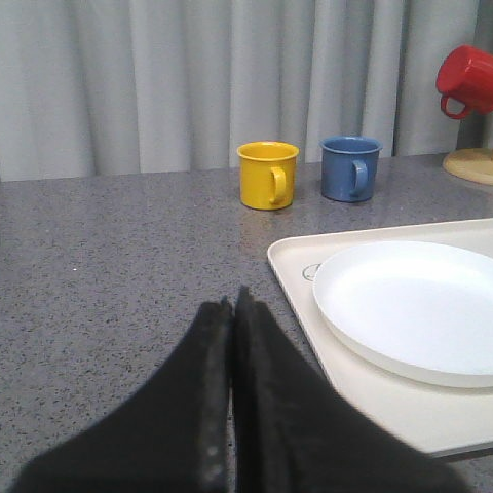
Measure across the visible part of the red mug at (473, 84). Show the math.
Actual size: about 9.3 cm
Endpoints: (462, 118), (485, 52)
Size in pixels = sqrt((485 - 462)^2 + (118 - 52)^2) = 70 px
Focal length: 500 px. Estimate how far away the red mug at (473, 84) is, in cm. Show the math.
Depth = focal length * actual size / size in pixels = 500 * 9.3 / 70 = 66.4 cm
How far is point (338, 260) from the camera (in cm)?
47.1
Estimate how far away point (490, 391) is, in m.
0.336
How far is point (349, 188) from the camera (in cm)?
63.7
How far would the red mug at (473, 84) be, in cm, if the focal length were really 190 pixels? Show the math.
Depth = focal length * actual size / size in pixels = 190 * 9.3 / 70 = 25.2 cm
